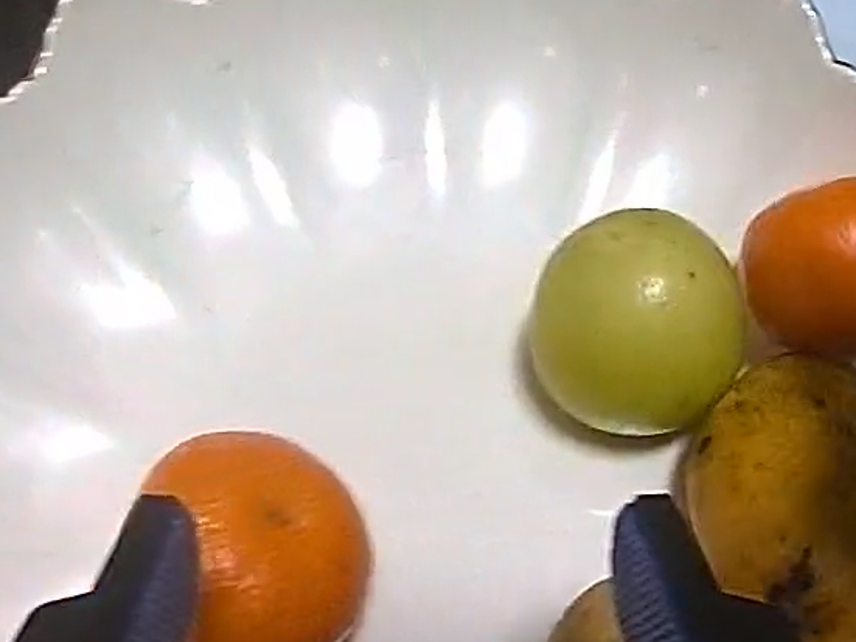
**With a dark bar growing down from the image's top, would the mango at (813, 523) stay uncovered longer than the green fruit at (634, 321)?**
yes

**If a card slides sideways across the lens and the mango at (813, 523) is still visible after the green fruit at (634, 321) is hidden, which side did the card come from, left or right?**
left

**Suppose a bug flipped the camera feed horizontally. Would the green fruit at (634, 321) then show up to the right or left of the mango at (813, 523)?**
right

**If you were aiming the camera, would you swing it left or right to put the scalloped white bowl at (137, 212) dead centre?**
left

